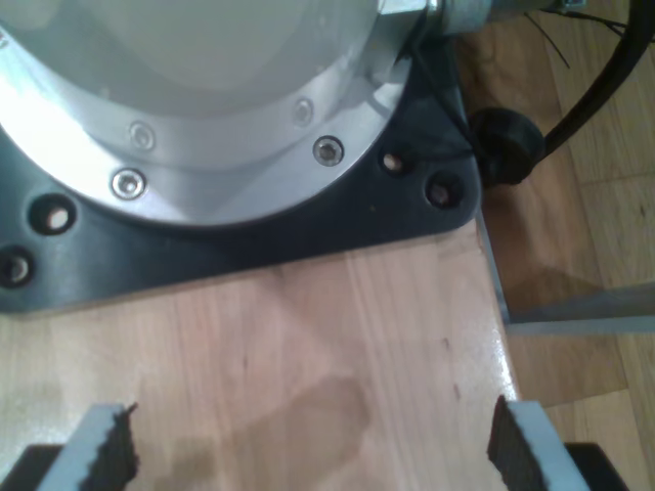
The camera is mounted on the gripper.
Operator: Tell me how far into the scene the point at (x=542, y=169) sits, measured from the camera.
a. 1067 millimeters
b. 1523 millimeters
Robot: a.
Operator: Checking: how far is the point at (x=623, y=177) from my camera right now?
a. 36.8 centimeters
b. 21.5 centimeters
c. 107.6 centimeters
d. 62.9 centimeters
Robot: c.
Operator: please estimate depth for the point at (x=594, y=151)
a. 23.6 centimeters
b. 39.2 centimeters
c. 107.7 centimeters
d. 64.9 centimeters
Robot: c.
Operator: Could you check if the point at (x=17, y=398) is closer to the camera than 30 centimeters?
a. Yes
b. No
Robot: a.
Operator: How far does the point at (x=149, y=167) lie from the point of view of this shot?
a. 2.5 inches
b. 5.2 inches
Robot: b.
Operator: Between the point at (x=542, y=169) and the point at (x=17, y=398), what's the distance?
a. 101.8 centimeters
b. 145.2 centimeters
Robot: a.
